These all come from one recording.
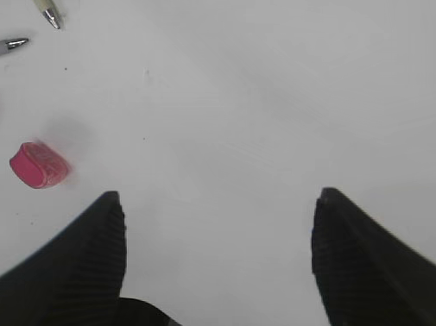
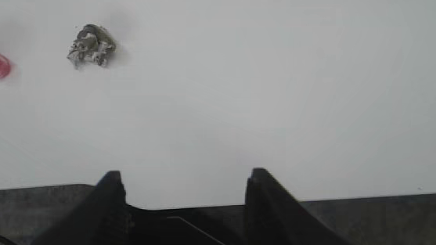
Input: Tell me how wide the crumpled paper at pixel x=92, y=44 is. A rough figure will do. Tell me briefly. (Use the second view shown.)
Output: Measured across, the crumpled paper at pixel x=92, y=44 comes to 3 cm.
